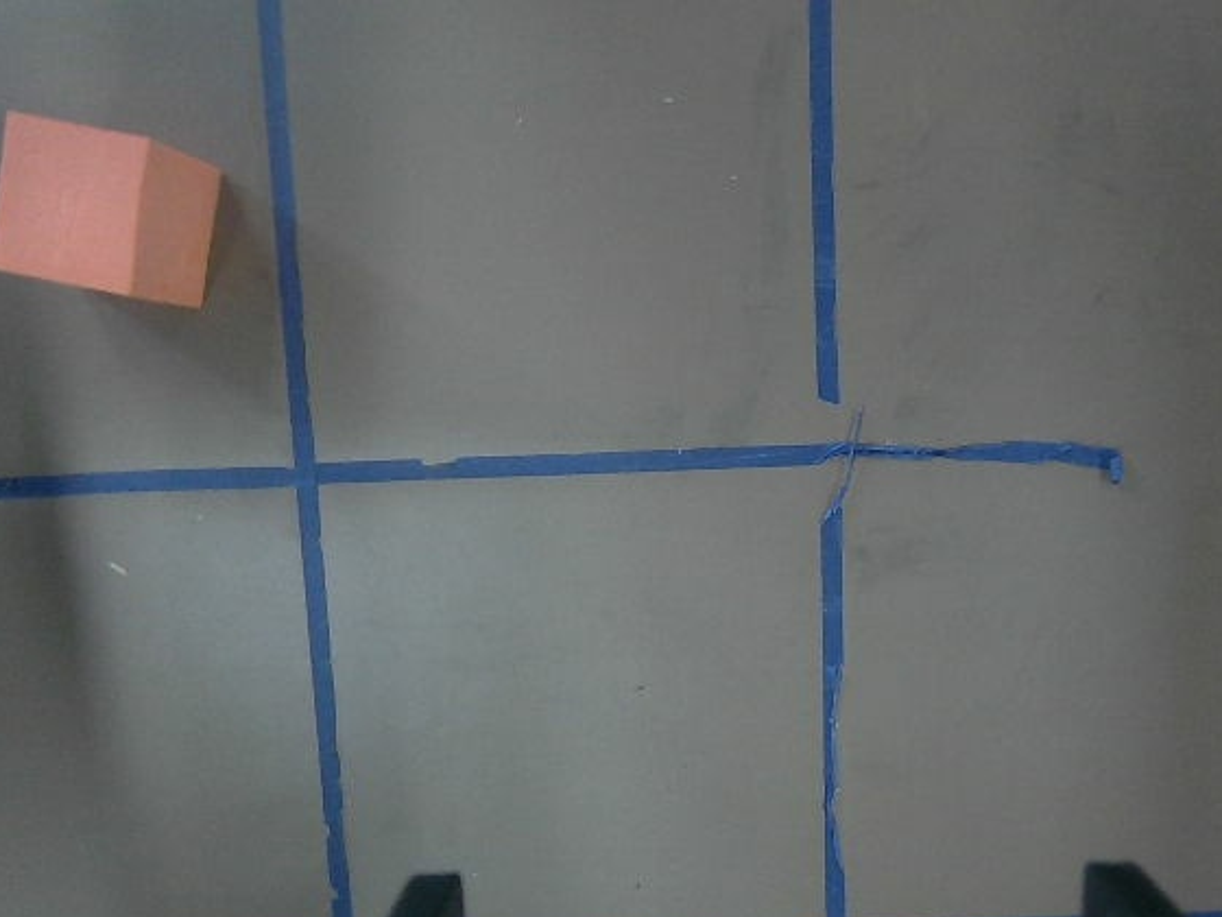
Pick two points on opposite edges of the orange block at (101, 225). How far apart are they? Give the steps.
Physical size ≈ 6.0 cm
Opposite edges: (90, 286), (119, 134)
Size in pixels = √((119 - 90)² + (286 - 134)²) = 155 px
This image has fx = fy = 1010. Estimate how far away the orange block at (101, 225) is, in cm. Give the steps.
Distance = focal length · physical size / size in pixels = 1010 · 6.0 / 155 = 39.1 cm
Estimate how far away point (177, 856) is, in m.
0.497
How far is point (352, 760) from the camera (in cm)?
49.1
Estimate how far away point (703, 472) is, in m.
0.472
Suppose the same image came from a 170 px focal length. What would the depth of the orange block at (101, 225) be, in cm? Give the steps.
Distance = focal length · physical size / size in pixels = 170 · 6.0 / 155 = 6.6 cm
